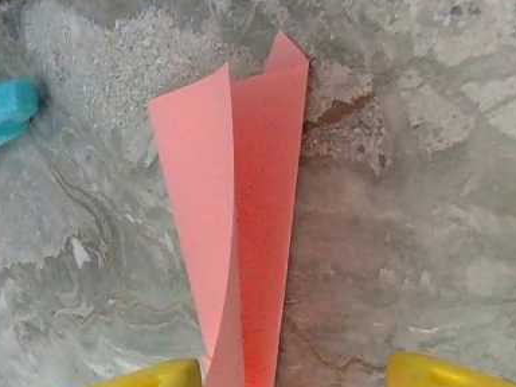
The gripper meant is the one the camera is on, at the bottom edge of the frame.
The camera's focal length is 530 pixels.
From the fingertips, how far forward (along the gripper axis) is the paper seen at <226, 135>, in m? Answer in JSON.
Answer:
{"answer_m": 0.089}
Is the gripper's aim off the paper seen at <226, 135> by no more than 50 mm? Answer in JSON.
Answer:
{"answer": true}
